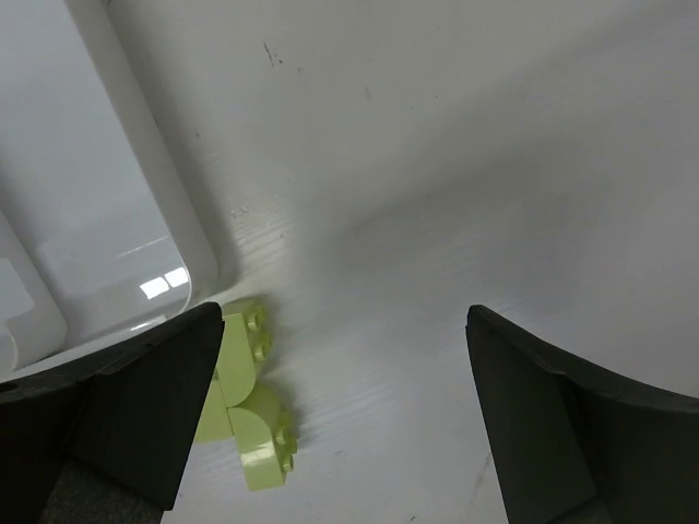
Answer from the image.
### distance camera pixel [43, 159]
[a] 16.0 cm [b] 22.6 cm
b

### Taking depth into account, what's the distance between pixel [511, 420] and pixel [329, 210]?
[a] 15.5 cm [b] 49.8 cm [c] 27.8 cm
a

### How far is pixel [329, 210] from where the picture was taken?
[a] 45.1 cm [b] 86.9 cm [c] 23.4 cm
c

### Now determine: pixel [51, 144] or pixel [511, 420], which is farther from the camera?
[a] pixel [51, 144] [b] pixel [511, 420]
a

### Estimate how far from the lens pixel [310, 320] is.
[a] 24.2 cm [b] 6.8 cm [c] 45.7 cm [d] 12.8 cm
a

### Is pixel [335, 383] located more distant from the camera compared to pixel [252, 323]?
[a] Yes [b] No
a

